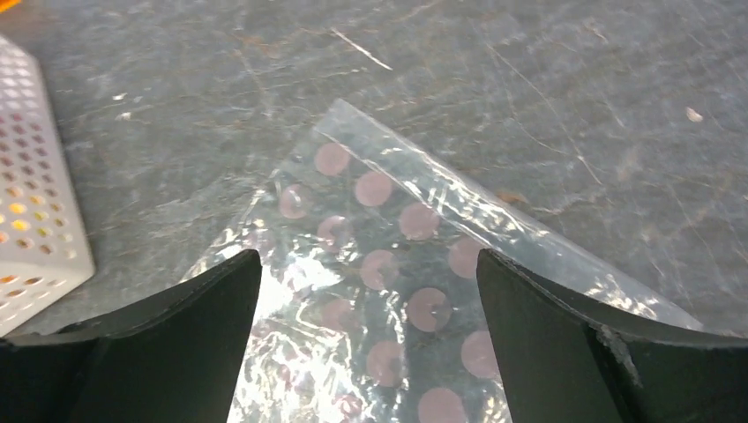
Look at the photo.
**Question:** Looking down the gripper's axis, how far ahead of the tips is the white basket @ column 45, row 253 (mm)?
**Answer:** Close to 63 millimeters.

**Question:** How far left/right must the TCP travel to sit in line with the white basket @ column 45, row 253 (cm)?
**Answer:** Should be 22.6 centimeters to the left.

